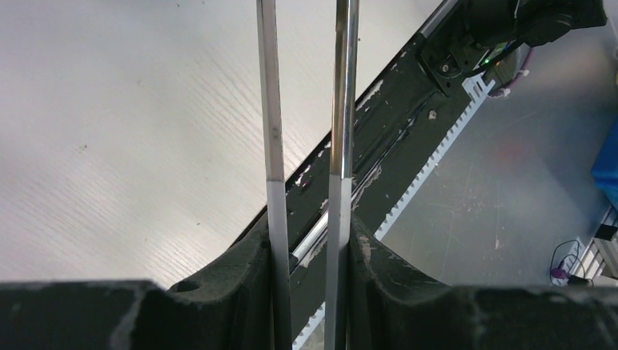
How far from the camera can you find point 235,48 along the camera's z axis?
0.304 metres

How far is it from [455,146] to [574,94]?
269 millimetres

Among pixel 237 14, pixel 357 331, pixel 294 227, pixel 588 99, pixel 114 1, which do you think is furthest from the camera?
pixel 588 99

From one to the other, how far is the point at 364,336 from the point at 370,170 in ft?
1.038

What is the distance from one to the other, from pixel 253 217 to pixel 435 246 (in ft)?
0.798

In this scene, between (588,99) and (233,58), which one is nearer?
(233,58)

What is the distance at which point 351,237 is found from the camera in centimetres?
10.8

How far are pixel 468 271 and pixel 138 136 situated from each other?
43.5 cm

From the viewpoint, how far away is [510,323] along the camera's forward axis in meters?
0.032

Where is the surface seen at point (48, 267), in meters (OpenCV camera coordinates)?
(-0.198, 0.070, 0.264)

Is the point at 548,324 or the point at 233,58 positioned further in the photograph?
the point at 233,58

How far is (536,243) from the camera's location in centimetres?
53.0

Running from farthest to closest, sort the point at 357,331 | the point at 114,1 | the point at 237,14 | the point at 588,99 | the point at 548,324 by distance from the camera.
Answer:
the point at 588,99
the point at 237,14
the point at 114,1
the point at 357,331
the point at 548,324

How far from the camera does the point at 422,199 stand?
0.417m

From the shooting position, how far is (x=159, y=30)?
27.7 cm

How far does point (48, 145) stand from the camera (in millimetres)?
255

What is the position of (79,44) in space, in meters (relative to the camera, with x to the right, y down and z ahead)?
(-0.169, -0.096, 0.255)

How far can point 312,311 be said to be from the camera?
0.365 metres

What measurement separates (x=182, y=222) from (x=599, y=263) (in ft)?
2.417

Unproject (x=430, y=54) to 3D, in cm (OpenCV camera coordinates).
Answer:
(13.7, -13.6, 38.7)

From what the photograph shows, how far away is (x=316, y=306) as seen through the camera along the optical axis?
1.203 feet

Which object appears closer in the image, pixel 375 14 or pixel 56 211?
pixel 56 211

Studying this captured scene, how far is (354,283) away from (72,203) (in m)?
0.262
